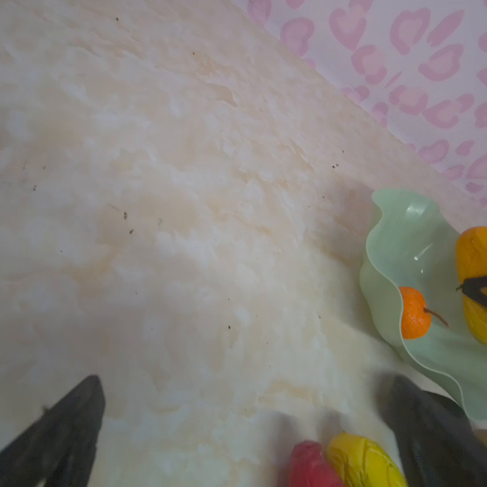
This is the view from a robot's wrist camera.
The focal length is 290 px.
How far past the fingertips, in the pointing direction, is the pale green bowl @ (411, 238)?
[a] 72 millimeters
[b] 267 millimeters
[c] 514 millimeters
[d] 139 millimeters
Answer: [b]
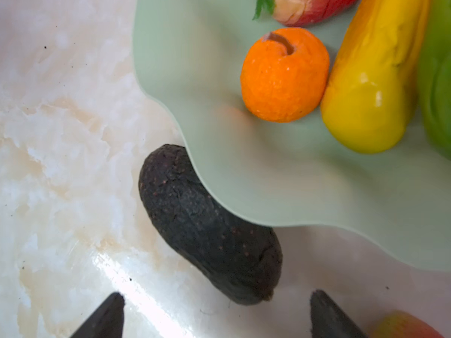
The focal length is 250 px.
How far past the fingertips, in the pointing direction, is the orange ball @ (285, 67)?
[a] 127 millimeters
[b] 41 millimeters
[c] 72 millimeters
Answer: [c]
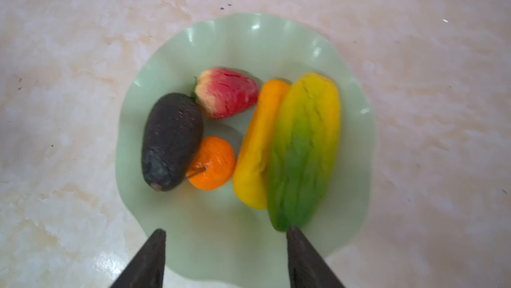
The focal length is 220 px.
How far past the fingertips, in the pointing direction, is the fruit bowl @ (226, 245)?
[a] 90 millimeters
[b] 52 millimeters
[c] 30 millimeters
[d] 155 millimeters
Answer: [b]
